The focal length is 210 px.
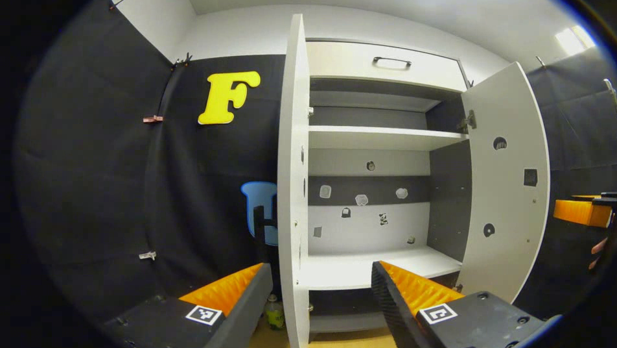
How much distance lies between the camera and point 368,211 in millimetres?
762

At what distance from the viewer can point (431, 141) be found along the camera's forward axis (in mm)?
576

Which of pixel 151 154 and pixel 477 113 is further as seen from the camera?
pixel 151 154

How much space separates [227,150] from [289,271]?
745 millimetres

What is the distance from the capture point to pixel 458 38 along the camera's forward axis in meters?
1.297

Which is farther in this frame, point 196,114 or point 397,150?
point 196,114

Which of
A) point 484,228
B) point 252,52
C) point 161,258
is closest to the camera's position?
point 484,228

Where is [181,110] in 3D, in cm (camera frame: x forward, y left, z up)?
(82.4, 62.0, 33.8)

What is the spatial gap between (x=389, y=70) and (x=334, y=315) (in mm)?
842

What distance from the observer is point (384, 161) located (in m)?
0.761

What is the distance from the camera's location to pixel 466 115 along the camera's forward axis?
0.453m

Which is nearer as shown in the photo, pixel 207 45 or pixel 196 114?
pixel 196 114

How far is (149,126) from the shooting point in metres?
0.731

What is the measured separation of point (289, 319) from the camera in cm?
21.3

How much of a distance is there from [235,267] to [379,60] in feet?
3.464

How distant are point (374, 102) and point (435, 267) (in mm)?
680

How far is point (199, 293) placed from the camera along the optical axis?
0.292 ft

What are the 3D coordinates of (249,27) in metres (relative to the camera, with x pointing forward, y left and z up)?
(1.087, 0.446, 1.173)

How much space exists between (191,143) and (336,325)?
3.229 feet

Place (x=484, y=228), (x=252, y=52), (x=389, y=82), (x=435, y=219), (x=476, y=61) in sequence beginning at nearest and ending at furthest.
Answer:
1. (x=484, y=228)
2. (x=389, y=82)
3. (x=435, y=219)
4. (x=252, y=52)
5. (x=476, y=61)

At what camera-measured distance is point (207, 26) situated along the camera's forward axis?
1.081 metres

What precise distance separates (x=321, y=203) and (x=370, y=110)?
1.526 feet

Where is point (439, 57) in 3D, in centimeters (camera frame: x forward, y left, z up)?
(47.3, -42.2, 43.0)
